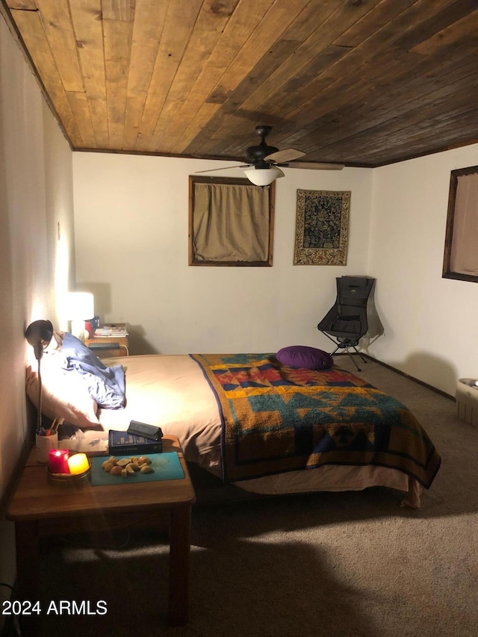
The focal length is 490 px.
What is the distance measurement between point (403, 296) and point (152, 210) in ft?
9.52

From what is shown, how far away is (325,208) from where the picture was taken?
5781 mm

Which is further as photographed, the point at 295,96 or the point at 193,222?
the point at 193,222

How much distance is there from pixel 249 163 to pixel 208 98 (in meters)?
0.88

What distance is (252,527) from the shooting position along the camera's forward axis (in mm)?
2537

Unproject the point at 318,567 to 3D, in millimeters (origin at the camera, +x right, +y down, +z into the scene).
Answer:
(368, 1153, 2248)

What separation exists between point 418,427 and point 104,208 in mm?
3890

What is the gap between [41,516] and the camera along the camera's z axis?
1.68 meters

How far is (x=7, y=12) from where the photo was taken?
1.97m

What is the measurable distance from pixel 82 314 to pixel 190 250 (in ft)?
6.10

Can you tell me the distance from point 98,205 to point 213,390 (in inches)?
120

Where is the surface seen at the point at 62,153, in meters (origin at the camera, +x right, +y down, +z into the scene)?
(-1.50, -1.40, 4.12)

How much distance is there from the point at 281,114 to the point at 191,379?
1.98m

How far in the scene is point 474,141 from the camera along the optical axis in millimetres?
4207

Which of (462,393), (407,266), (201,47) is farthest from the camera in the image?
(407,266)

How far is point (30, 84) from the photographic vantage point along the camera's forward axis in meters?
2.59

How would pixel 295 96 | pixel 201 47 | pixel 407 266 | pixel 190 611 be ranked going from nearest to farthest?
1. pixel 190 611
2. pixel 201 47
3. pixel 295 96
4. pixel 407 266

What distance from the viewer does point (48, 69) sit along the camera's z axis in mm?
2648

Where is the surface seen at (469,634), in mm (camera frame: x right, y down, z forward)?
(900, 1234, 1899)

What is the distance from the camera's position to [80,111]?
3.57 meters

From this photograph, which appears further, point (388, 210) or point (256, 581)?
point (388, 210)

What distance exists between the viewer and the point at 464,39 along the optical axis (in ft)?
7.16

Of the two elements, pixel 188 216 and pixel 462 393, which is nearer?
pixel 462 393
